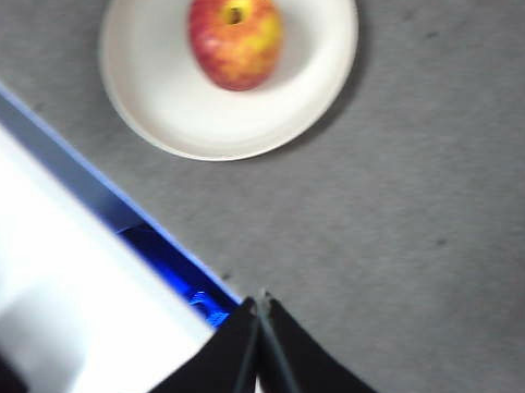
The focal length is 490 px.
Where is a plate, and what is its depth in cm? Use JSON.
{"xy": [159, 88], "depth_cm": 39.8}
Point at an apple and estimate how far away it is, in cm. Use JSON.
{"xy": [233, 24], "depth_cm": 34.1}
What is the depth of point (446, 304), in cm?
35.5
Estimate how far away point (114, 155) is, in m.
0.400
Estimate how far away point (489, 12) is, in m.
0.386
